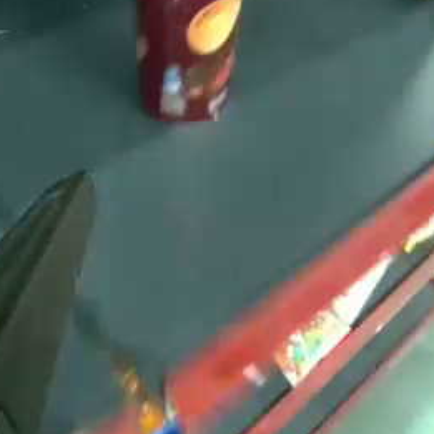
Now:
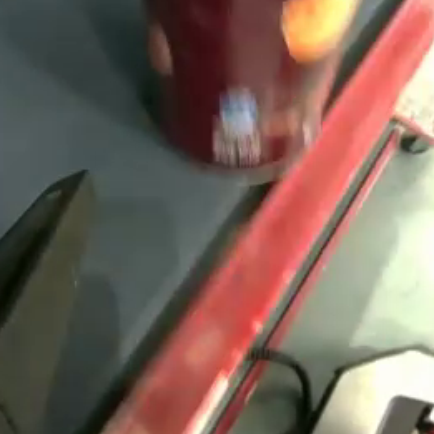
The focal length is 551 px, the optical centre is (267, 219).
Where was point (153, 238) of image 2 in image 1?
[255, 258]
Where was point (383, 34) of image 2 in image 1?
[416, 185]
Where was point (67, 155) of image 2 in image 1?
[218, 204]
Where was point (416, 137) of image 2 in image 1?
out of view
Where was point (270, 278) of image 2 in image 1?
[314, 306]
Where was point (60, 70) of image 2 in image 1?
[223, 161]
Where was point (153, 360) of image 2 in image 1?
[241, 319]
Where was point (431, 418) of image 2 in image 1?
out of view
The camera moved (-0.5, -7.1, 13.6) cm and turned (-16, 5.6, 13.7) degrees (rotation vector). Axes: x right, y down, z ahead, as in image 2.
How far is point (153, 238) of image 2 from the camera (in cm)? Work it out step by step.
Same point in image 1: (255, 258)
Lens distortion: small
Without the rotation = (255, 258) rotated by (16, -5.6, -13.7) degrees = (191, 112)
Shift in y = 112 - 238 = -126 px
Pixels from centre = 112 - 219 = -107 px
Depth = (focal length * move down - pixels from centre * move ahead) / shift = (551 * (-7.1) - (-107) * 13.6) / (-126) = (-3912.1 - (-1455.2)) / (-126) = -2456.9 / (-126) = 19.5 cm
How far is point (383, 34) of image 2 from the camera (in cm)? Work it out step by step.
Same point in image 1: (416, 185)
Lens distortion: small
Without the rotation = (416, 185) rotated by (16, -5.6, -13.7) degrees = (336, -3)
Shift in x = 336 - 383 = -47 px
Pixels from centre = 336 - 267 = 69 px
Depth = (focal length * move right - pixels from centre * move ahead) / shift = (551 * (-0.5) - 69 * 13.6) / (-47) = (-275.5 - 938.4) / (-47) = -1213.9 / (-47) = 25.8 cm
